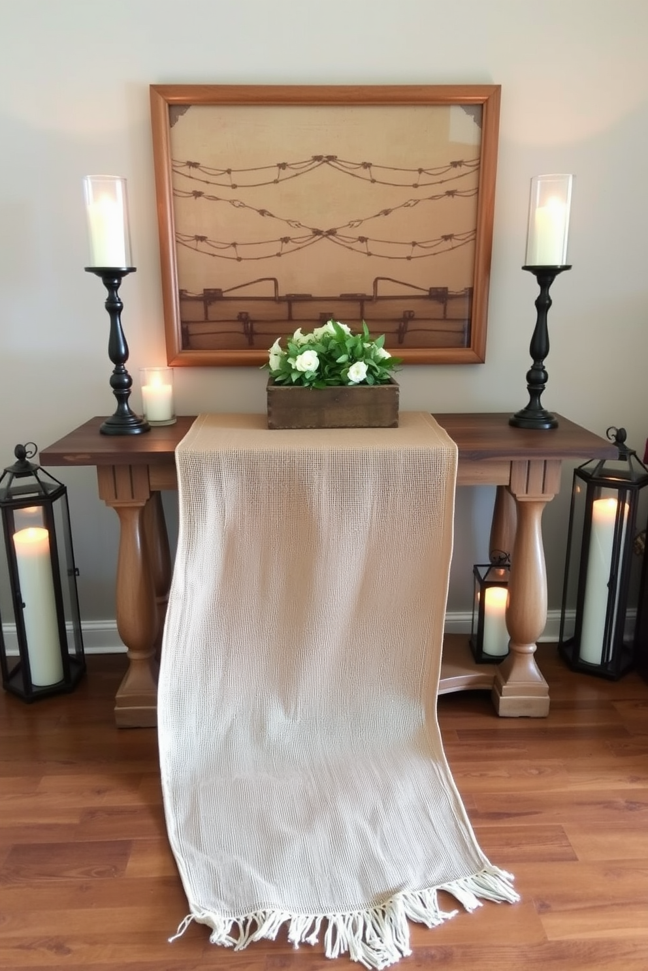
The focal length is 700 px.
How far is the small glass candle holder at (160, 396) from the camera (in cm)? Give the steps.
Endpoints: (156, 367), (160, 425)
Real size ≈ 15.8 cm
Size in pixels = √((160 - 156)² + (425 - 367)²) = 58 px
Depth = focal length · real size / size in pixels = 700 · 15.8 / 58 = 190.7 cm
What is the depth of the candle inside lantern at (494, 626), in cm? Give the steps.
Endpoints: (498, 586), (495, 657)
Real size ≈ 20.4 cm
Size in pixels = √((498 - 495)² + (657 - 586)²) = 71 px
Depth = focal length · real size / size in pixels = 700 · 20.4 / 71 = 201.1 cm
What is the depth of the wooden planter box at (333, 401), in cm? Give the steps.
Endpoints: (266, 404), (399, 404)
Real size ≈ 32.4 cm
Size in pixels = 399 - 266 = 133 px
Depth = focal length · real size / size in pixels = 700 · 32.4 / 133 = 170.5 cm
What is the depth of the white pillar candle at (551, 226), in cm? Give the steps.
Endpoints: (551, 174), (545, 267)
Real size ≈ 22.7 cm
Size in pixels = √((551 - 545)² + (267 - 174)²) = 93 px
Depth = focal length · real size / size in pixels = 700 · 22.7 / 93 = 170.9 cm
